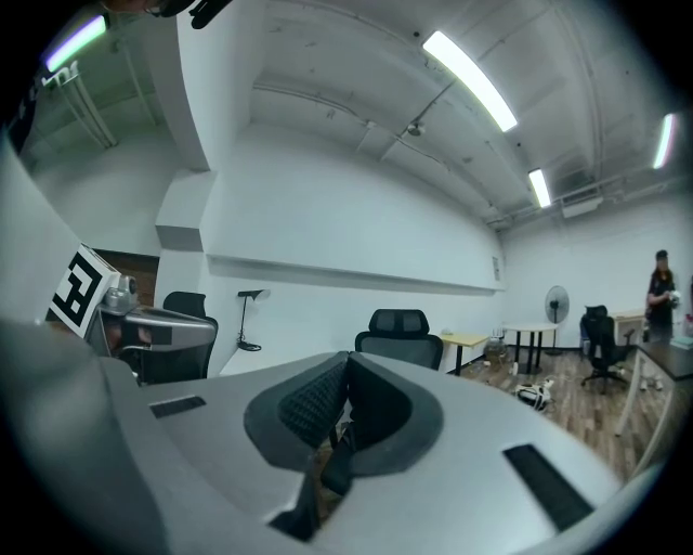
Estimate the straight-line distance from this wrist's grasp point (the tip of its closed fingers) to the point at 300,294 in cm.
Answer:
140.0

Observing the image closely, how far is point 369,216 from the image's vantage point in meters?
1.70

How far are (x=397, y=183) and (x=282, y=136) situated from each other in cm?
154.1

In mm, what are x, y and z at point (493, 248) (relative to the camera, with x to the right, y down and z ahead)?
(3292, -574, 2998)

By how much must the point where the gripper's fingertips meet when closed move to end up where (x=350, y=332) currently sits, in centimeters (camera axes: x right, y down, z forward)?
(1.9, 52.4, 145.6)

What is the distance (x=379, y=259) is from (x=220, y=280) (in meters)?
1.50

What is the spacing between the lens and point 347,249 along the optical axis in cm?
153.4

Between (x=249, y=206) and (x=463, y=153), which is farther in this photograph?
(x=463, y=153)

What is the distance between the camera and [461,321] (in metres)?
2.29

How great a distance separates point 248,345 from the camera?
1.13 metres

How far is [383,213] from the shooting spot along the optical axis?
1788 millimetres

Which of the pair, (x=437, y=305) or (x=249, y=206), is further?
(x=437, y=305)

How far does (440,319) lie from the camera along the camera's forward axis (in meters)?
2.09

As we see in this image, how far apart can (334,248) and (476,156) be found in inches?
101.33

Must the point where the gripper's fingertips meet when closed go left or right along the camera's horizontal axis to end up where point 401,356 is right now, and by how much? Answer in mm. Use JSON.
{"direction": "right", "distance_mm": 314}

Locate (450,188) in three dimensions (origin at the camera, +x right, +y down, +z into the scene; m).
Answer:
(1.704, -1.436, 2.291)

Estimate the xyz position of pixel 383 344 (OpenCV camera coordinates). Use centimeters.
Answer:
(21.0, 42.5, 93.2)

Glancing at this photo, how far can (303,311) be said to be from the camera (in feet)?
4.66

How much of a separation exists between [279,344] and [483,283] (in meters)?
3.39

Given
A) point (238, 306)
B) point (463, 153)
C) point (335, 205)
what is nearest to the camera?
point (238, 306)

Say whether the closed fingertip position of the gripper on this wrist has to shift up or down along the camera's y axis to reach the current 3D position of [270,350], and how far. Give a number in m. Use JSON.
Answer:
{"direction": "down", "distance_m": 0.578}

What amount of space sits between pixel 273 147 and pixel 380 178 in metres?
1.29

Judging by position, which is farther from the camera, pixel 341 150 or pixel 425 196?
pixel 425 196

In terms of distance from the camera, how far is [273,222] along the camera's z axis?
51.08 inches

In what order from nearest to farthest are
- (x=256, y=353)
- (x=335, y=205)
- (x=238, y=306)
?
(x=256, y=353) → (x=238, y=306) → (x=335, y=205)

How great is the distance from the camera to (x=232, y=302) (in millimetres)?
1190

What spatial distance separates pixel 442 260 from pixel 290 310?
2009 millimetres
